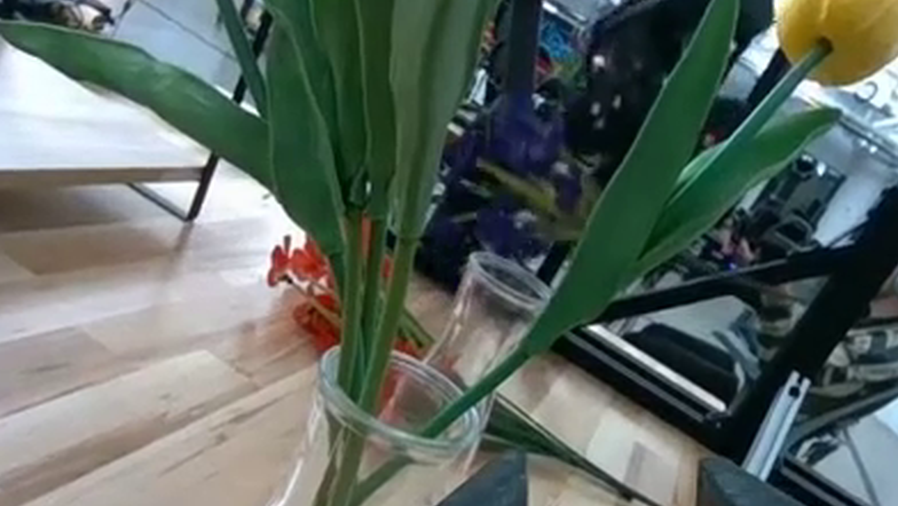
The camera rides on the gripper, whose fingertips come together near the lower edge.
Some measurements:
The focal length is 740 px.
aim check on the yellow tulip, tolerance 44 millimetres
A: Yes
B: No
B: No

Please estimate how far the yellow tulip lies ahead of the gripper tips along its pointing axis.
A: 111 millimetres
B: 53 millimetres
A: 111 millimetres

